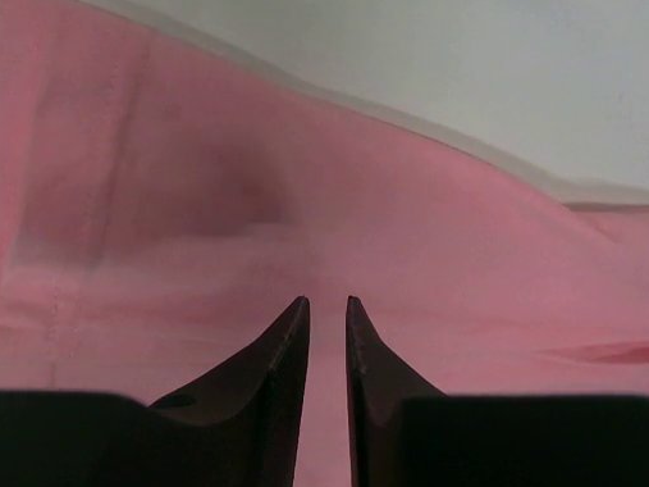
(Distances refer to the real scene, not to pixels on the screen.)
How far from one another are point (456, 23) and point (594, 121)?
0.263 feet

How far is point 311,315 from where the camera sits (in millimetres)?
191

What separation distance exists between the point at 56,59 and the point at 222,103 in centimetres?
4.2

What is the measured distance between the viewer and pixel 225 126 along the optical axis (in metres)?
0.151

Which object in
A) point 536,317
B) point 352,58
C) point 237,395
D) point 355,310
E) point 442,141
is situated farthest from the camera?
point 536,317

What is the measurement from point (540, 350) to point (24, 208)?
0.227 meters

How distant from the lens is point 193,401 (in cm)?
7.5

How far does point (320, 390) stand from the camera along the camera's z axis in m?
0.208

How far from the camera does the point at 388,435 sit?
1.58 inches

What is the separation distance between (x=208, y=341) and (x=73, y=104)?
0.289 feet

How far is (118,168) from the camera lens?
5.76 inches

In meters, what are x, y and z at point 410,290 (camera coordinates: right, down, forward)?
(0.034, 0.018, 0.198)

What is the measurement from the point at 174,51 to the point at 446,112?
0.091 m

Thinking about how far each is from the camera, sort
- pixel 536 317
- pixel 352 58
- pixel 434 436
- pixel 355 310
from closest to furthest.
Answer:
pixel 434 436
pixel 355 310
pixel 352 58
pixel 536 317

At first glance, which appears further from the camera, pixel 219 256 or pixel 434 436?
pixel 219 256

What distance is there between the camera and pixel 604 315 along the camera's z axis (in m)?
0.248

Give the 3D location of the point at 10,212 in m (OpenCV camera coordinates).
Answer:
(-0.087, -0.009, 0.142)

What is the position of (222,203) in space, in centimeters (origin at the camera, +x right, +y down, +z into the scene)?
(-3.2, -1.3, 16.1)

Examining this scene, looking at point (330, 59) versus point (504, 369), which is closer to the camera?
point (330, 59)

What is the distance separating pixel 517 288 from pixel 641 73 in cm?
10.1

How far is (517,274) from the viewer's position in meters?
0.212

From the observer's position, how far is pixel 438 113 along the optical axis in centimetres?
17.4

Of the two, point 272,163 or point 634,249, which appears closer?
point 272,163
